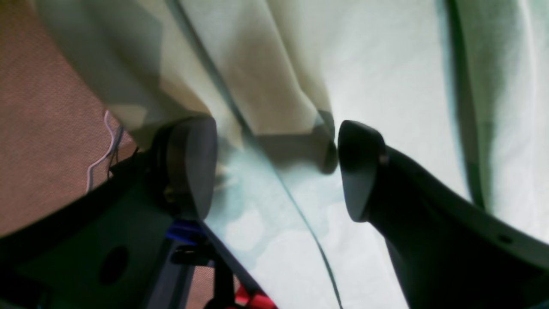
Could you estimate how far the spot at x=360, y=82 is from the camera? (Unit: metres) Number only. 0.114
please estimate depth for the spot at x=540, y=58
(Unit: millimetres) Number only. 118
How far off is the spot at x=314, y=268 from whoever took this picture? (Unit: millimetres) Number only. 150
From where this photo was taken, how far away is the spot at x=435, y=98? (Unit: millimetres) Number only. 120
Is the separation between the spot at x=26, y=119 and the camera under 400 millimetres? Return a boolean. False
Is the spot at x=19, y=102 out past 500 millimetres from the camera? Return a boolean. True
